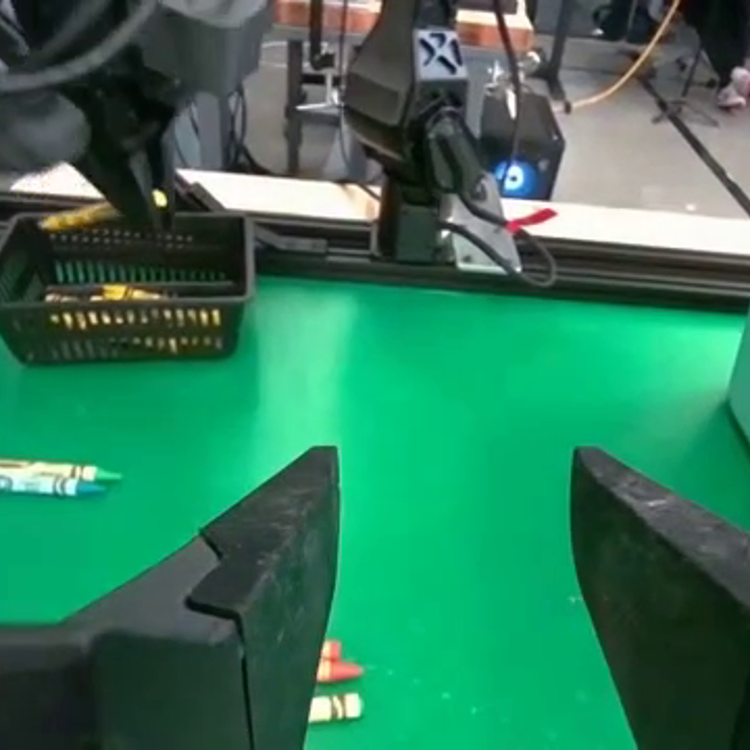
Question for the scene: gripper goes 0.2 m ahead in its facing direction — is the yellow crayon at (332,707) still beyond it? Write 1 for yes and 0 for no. 0
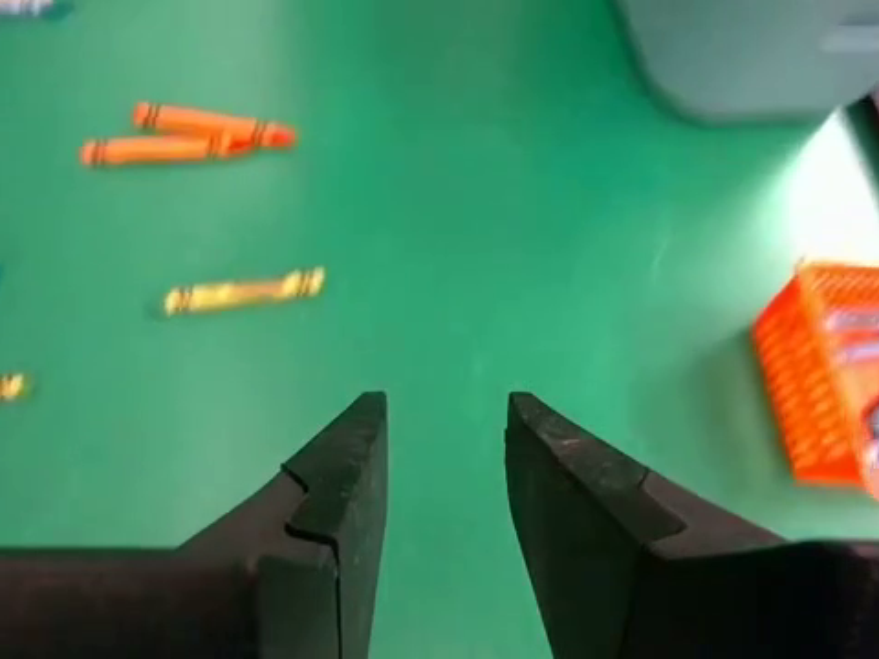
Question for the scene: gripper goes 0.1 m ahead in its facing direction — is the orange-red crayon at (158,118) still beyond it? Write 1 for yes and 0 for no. 1
